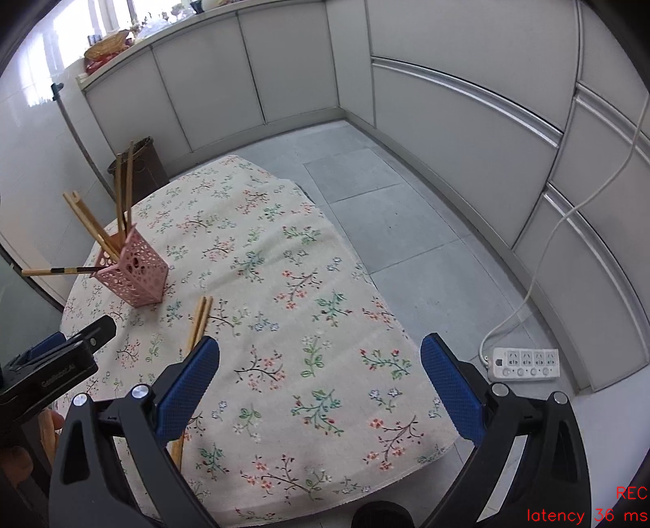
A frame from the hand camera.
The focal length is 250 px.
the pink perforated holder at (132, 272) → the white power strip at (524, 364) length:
736 mm
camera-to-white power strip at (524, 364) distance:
382 mm
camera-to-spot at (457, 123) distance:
495 mm
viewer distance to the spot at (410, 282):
588 mm
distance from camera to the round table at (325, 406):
215 mm
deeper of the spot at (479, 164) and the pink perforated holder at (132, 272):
the spot at (479, 164)
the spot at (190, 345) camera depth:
267 mm
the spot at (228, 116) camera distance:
1016 mm
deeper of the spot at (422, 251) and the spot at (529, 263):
the spot at (422, 251)
